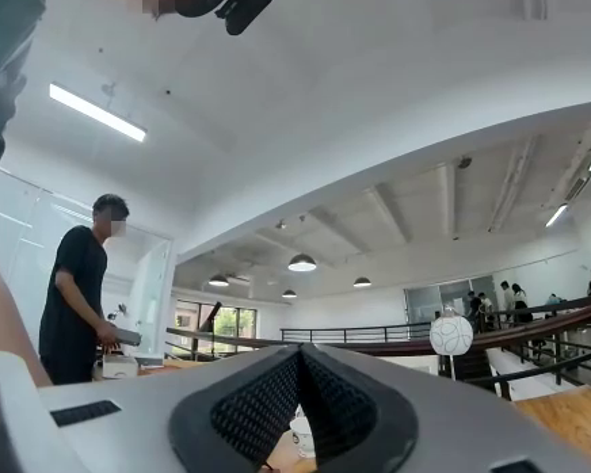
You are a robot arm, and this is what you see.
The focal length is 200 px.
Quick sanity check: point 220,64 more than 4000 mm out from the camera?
no

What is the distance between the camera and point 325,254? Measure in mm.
6466 mm

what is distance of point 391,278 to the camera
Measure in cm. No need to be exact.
592 cm

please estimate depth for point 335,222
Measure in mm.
4778 mm

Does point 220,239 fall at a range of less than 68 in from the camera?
no

